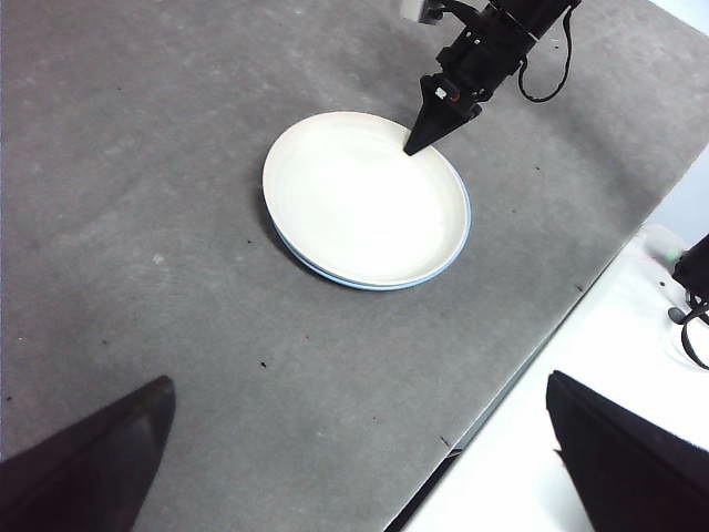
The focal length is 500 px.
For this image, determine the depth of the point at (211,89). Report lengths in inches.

22.4 inches.

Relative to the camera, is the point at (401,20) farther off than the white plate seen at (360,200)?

Yes.

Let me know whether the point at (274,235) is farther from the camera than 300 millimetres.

Yes.

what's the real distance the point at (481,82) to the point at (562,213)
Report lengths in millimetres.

178 millimetres.

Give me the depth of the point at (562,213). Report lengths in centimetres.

56.4 centimetres.

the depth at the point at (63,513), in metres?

0.084 metres.

